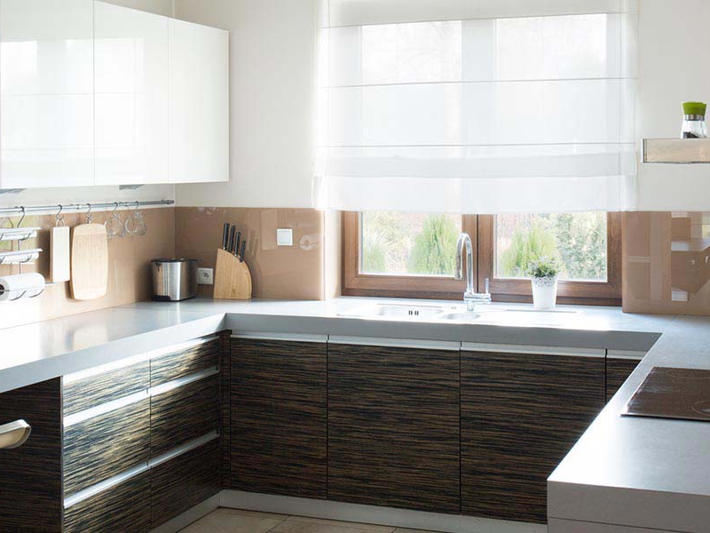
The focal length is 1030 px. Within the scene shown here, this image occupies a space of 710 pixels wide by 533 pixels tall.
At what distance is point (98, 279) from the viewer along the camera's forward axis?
4.59 meters

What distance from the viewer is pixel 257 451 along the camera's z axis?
452 centimetres

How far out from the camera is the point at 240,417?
14.8ft

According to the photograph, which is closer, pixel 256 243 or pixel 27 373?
pixel 27 373

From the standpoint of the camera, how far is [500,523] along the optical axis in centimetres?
422

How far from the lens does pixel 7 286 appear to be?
153 inches

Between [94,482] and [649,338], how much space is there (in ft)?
7.00

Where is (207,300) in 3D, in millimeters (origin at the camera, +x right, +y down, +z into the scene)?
(-723, 167, 5040)

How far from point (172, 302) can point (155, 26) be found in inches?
51.8

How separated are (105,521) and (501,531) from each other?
1.59 m

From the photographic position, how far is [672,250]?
14.7 feet

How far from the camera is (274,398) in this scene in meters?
4.47

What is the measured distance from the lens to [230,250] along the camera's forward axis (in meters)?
5.14

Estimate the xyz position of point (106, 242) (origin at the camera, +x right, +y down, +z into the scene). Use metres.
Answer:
(-1.12, -0.11, 4.63)

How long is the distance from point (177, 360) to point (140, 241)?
1.00m

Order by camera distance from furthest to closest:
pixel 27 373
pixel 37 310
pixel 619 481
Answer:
1. pixel 37 310
2. pixel 27 373
3. pixel 619 481

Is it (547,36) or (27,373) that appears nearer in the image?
(27,373)

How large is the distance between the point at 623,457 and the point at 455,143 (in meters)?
2.77

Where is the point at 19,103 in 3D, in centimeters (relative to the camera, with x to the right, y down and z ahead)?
(-118, -58, 363)

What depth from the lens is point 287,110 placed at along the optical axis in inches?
200

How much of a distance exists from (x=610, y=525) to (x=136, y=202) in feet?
11.3

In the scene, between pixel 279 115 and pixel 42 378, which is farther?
pixel 279 115

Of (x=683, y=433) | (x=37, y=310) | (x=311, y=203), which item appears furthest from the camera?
(x=311, y=203)
